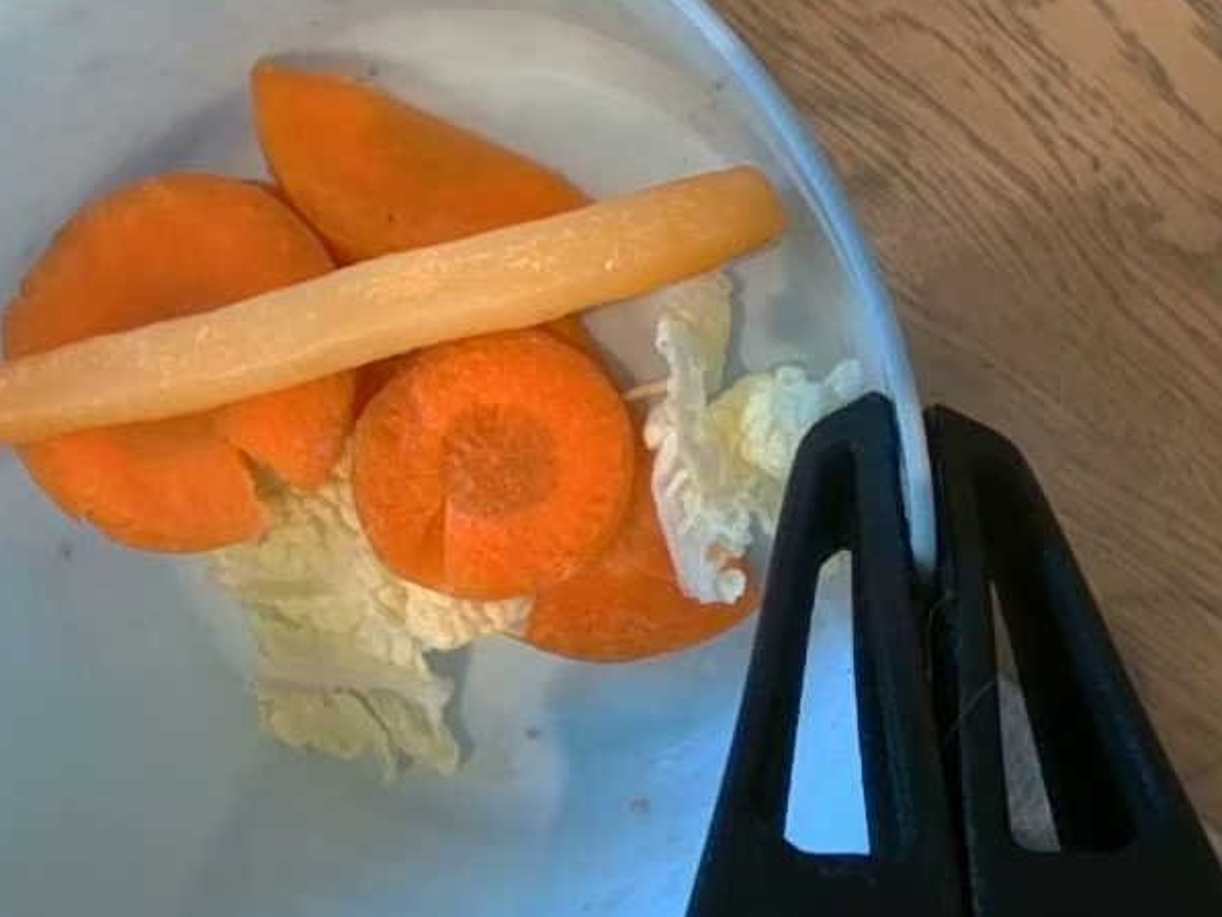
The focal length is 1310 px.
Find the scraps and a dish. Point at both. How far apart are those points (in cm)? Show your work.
Scraps: pixel (391, 406), depth ~ 14.0 cm
Dish: pixel (1, 709), depth ~ 14.4 cm
Difference in the image plane ~ 5.6 cm
Depth difference = 14.4 - 14.0 = 0.4 cm
Distance = sqrt(difference in the image plane**2 + depth difference**2) = sqrt(5.6**2 + 0.4**2) = 5.6 cm
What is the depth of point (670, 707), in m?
0.162
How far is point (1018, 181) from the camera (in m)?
0.622
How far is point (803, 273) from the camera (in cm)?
14.3
